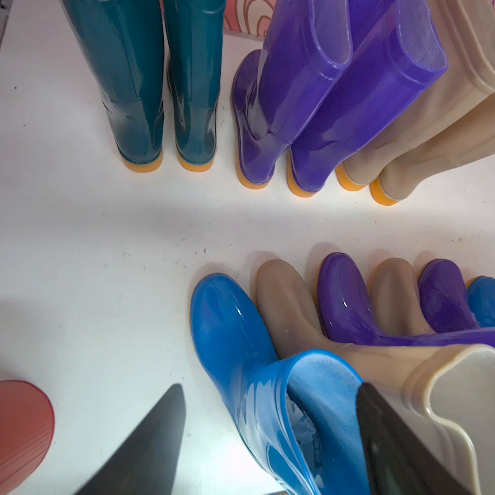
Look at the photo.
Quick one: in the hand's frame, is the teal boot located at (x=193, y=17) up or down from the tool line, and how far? The TCP, moving up or down in the tool frame to center on the teal boot located at (x=193, y=17), needs to go 13.5 centimetres up.
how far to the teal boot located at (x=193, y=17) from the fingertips Looks like 24.1 centimetres.
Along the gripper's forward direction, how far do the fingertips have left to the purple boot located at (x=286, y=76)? About 22.3 centimetres along the axis.
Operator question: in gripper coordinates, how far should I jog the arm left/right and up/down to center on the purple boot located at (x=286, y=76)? Go 1.5 centimetres to the right and 10.1 centimetres up.
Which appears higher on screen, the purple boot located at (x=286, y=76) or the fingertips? The purple boot located at (x=286, y=76) is higher in the photo.
